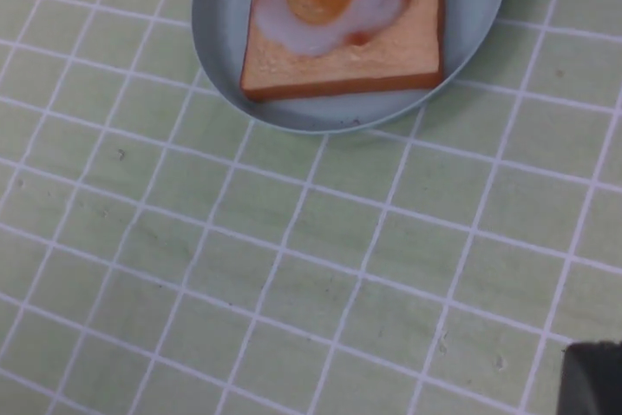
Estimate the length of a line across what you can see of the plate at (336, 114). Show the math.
Real size ≈ 18.1 cm
Edge pixels: (193, 9), (498, 9)
Apparent size = 498 - 193 = 305 px
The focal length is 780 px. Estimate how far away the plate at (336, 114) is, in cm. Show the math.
Distance from the camera = focal length · real size / apparent size = 780 · 18.1 / 305 = 46.3 cm
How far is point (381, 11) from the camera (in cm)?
43.3
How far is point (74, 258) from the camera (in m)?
0.472
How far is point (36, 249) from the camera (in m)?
0.482
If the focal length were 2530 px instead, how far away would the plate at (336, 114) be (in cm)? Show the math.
Distance from the camera = focal length · real size / apparent size = 2530 · 18.1 / 305 = 150.1 cm
